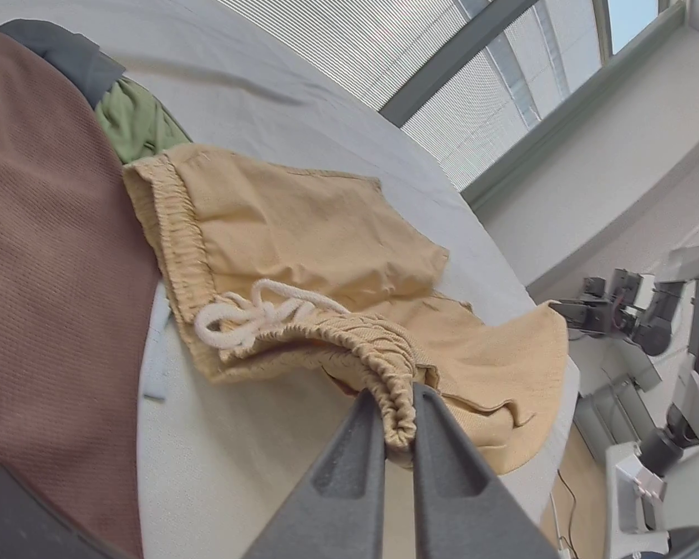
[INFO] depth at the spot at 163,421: 15 centimeters
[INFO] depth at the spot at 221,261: 20 centimeters
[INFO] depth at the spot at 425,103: 135 centimeters
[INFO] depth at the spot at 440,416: 7 centimeters
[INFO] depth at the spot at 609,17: 97 centimeters
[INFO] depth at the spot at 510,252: 196 centimeters
